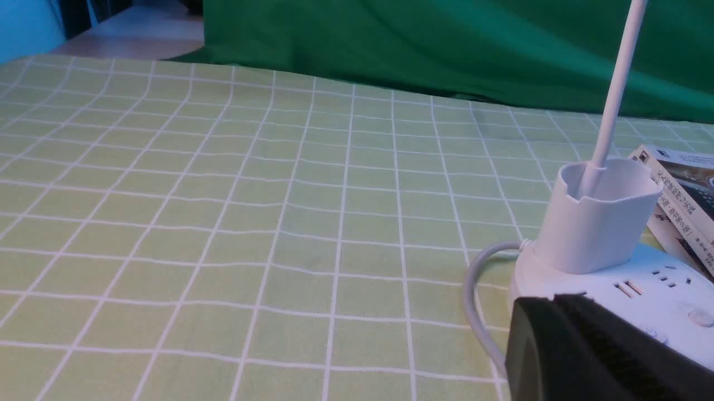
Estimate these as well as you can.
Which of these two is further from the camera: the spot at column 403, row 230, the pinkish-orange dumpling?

Pinkish-orange dumpling not found

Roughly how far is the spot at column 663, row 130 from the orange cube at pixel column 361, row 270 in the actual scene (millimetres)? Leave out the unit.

Not in view

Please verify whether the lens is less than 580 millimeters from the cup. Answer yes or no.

Yes

